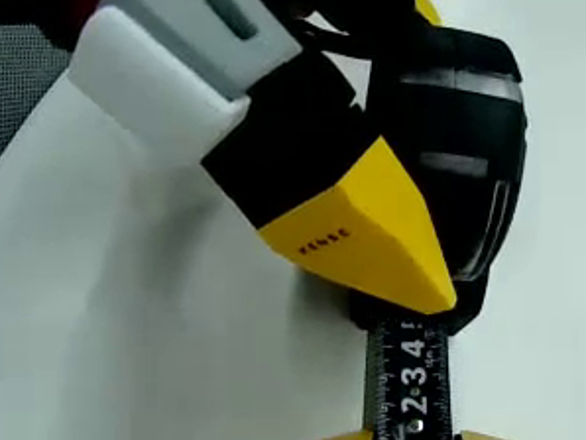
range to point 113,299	16.2 cm
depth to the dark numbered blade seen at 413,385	11.3 cm
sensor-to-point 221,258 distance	16.8 cm
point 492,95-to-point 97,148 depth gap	12.7 cm
